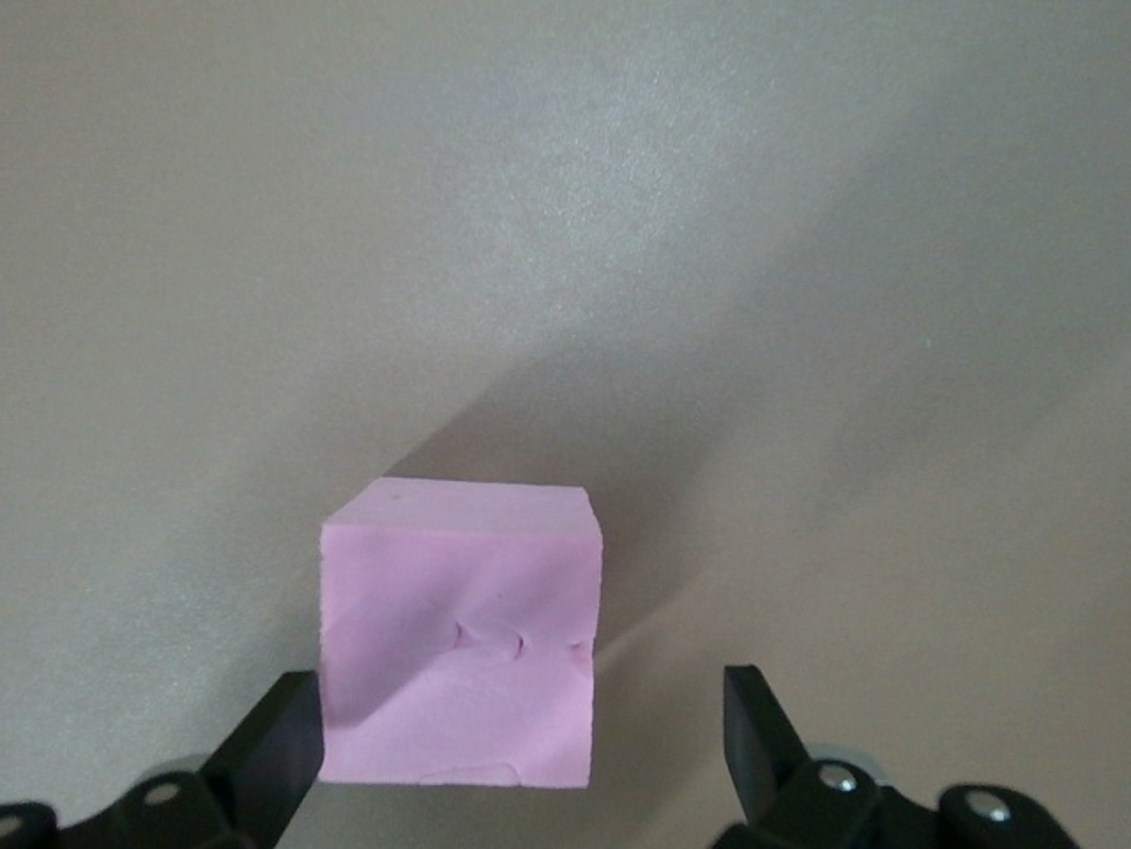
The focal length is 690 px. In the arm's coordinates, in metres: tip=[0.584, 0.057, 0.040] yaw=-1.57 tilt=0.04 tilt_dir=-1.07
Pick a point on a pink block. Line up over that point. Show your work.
Pink block: pixel (462, 588)
Going straight down, the gripper lands at: (524, 676)
Error right in the picture ≈ -0.013 m
Error up in the picture ≈ 0.026 m
Picture right, in the arm's axes = (cos(yaw), sin(yaw)) = (cos(-1.57), sin(-1.57)) = (0.001, -1.000)
Picture up, in the arm's axes = (-sin(yaw), cos(yaw)) = (1.000, 0.001)
Move = error right × picture right + error up × picture up = -0.013 × (0.001, -1.000) + 0.026 × (1.000, 0.001) = (0.026, 0.013) m
Target = tip + move = (0.584, 0.057) + (0.026, 0.013) = (0.610, 0.070) m
Length of the move = √(0.026² + 0.013²) = 0.029 m
Lined up already (within 0.02 m)? 0.029 ≥ 0.02, so no
